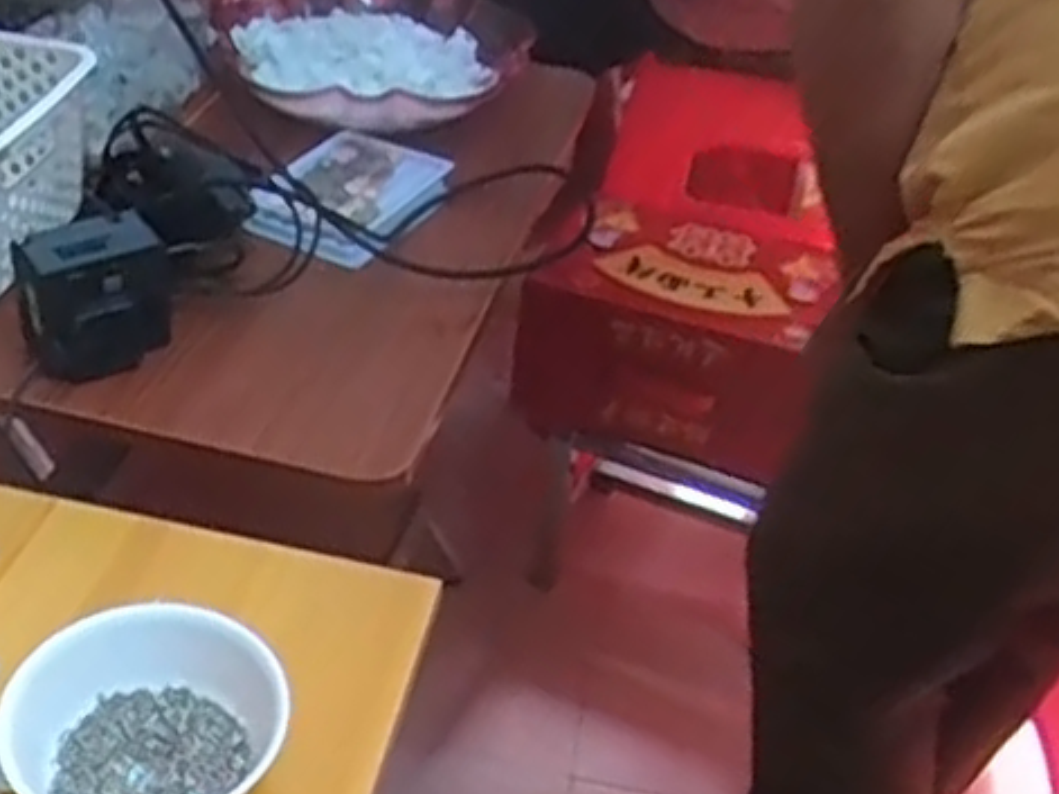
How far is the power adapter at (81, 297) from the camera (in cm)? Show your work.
Opposite edges: (89, 214), (89, 382)
Actual size ≈ 9.7 cm
Size in pixels = 382 - 214 = 168 px
Focal length ≈ 1320 px
Distance from the camera = focal length × actual size / size in pixels = 1320 × 9.7 / 168 = 76.2 cm
